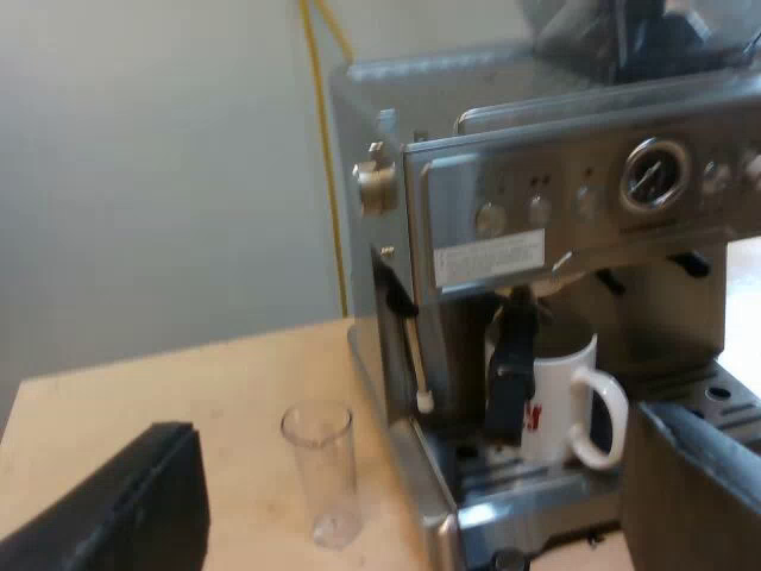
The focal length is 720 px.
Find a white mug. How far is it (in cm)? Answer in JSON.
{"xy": [559, 413], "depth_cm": 51.8}
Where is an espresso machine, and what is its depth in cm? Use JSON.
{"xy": [579, 165], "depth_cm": 41.4}
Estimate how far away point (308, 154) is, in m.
1.153
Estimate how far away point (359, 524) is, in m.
0.568
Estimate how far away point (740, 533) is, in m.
0.085
